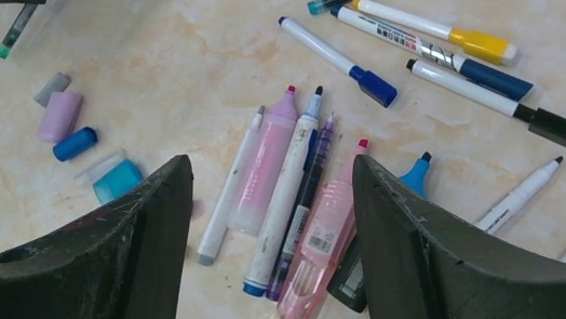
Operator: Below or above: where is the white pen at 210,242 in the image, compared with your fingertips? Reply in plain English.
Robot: In the image, the white pen at 210,242 is below the fingertips.
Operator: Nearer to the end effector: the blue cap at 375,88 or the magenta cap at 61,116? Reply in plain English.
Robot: Closer one's the blue cap.
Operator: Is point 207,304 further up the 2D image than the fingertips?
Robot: No.
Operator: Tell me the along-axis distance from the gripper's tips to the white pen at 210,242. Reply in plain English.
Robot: 4.4 cm.
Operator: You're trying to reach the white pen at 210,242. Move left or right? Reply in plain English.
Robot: Going by the photo, left.
